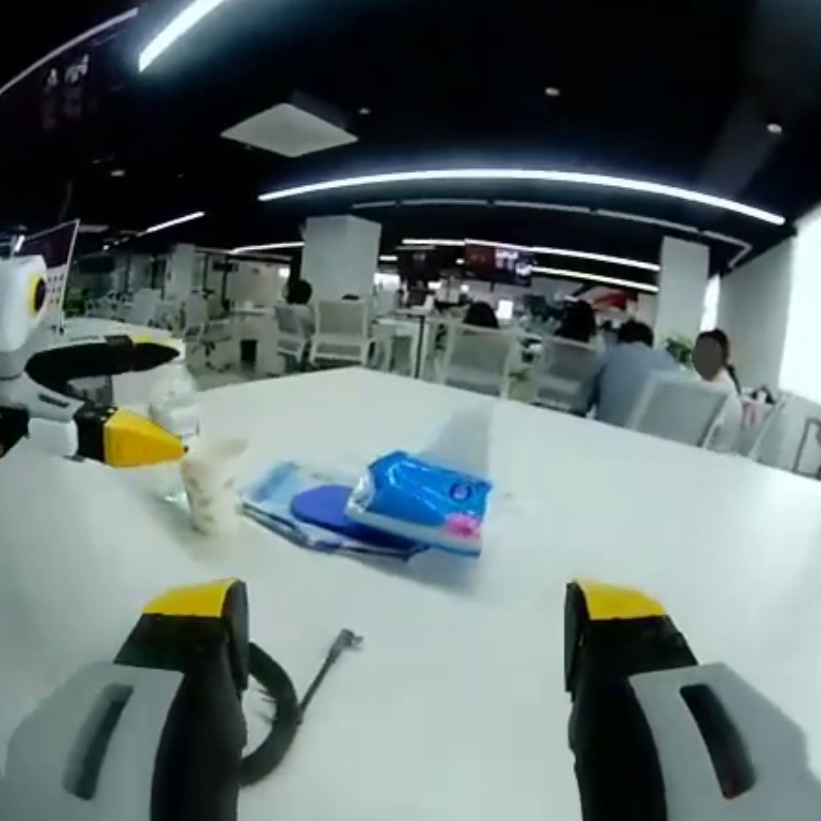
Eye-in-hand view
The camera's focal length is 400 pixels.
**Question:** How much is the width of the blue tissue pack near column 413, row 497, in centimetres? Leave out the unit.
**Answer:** 7.0

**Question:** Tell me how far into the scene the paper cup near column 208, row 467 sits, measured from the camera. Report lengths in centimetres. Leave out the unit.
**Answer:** 33.0

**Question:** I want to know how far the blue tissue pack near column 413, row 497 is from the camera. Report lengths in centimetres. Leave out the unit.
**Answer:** 33.8

